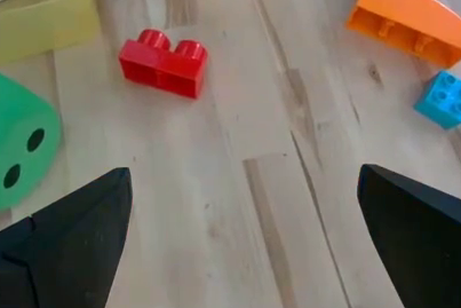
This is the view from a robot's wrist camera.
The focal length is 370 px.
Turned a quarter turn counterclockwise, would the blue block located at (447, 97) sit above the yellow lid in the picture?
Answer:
Yes
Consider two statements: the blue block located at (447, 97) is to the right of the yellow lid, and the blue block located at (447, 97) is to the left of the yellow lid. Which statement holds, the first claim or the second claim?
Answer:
The first claim
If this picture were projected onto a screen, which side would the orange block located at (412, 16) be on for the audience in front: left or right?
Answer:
Right
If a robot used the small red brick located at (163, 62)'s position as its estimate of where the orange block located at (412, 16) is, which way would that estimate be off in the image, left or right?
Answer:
Left
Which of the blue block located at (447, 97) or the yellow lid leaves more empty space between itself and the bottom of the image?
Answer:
The yellow lid
